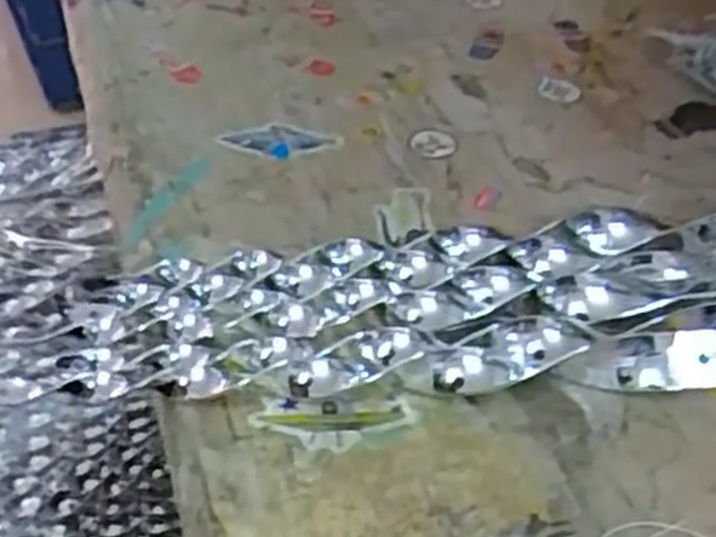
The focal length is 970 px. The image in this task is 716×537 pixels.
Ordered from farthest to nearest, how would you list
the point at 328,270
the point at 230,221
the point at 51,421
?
the point at 51,421, the point at 230,221, the point at 328,270

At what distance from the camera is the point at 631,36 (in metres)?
0.630

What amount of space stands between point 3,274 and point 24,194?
0.149m

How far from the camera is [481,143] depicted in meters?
0.543

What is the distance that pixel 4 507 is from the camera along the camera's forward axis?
28.70 inches

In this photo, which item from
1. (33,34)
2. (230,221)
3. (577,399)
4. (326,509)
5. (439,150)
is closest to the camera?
(326,509)

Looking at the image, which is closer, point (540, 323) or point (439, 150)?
point (540, 323)

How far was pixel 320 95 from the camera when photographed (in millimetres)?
572

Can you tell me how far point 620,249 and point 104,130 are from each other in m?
0.284

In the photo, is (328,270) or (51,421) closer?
(328,270)

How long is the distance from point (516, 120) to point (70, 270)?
0.467m

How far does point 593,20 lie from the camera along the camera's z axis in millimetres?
652

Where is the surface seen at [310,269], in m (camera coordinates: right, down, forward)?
(-0.021, 0.001, 0.434)

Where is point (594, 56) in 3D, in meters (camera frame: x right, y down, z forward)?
(0.153, -0.137, 0.632)

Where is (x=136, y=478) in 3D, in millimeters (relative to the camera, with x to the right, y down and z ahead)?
(-175, 166, 763)

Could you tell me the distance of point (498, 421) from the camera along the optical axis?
1.266 ft

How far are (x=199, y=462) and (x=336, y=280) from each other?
0.105m

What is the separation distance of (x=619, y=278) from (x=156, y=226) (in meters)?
0.217

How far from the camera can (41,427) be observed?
2.505ft

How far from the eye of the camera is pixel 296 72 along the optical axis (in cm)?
58.7

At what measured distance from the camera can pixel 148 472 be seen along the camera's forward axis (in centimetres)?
76.7

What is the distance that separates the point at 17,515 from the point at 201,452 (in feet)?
1.415
